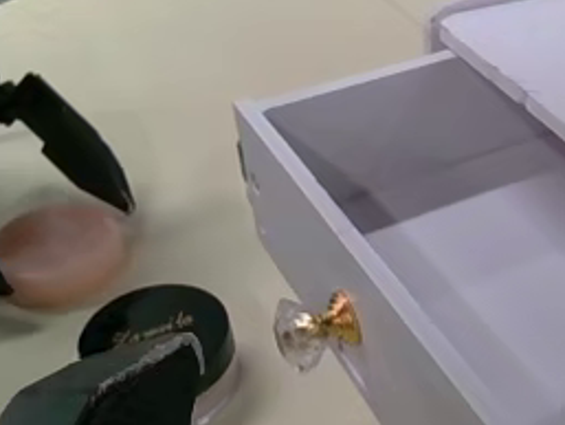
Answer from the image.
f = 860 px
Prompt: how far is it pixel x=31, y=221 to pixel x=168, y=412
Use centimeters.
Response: 32.0

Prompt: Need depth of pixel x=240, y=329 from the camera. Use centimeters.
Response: 34.7

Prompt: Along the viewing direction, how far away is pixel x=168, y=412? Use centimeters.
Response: 9.3

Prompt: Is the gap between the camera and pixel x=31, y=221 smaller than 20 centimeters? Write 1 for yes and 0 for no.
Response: 0

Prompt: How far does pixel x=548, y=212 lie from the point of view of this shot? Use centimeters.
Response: 25.0

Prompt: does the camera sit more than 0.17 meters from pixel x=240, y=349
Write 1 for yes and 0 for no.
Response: 1

